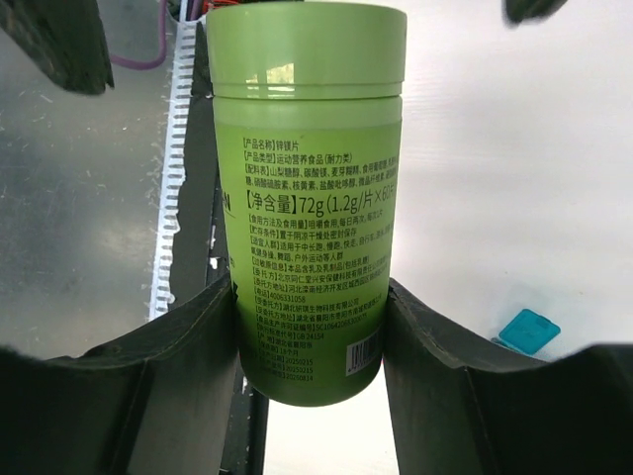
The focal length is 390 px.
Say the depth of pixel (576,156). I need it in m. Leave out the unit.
0.310
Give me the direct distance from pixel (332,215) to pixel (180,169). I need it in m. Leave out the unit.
0.362
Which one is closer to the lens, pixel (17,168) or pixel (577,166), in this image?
pixel (577,166)
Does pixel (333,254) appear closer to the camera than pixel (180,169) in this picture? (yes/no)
yes
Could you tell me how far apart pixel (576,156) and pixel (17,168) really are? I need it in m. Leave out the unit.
0.614
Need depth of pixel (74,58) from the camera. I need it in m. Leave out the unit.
0.081
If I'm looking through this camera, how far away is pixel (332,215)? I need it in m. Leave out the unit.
0.092
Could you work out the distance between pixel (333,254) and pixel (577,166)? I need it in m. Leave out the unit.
0.302
